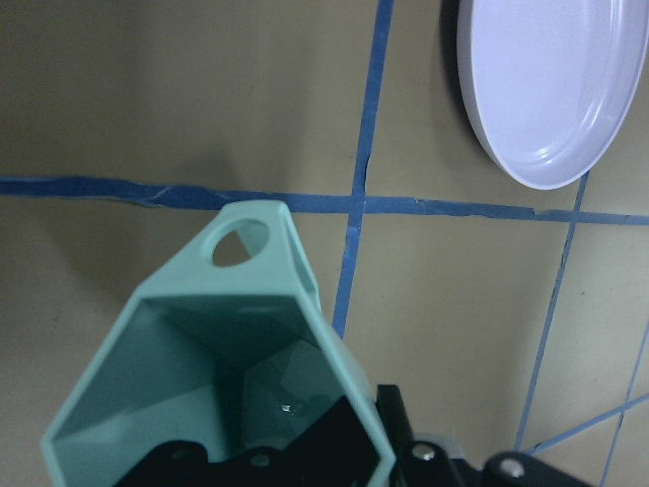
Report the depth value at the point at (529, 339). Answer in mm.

It's about 414 mm away.

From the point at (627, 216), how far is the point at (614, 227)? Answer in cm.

I'd say 2.5 cm.

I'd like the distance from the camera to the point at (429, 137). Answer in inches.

Approximately 11.1 in.

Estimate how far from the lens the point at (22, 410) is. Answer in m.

It's 0.191 m away.

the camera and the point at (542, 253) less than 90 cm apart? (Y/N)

Y.

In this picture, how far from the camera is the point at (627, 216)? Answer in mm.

463 mm, roughly.

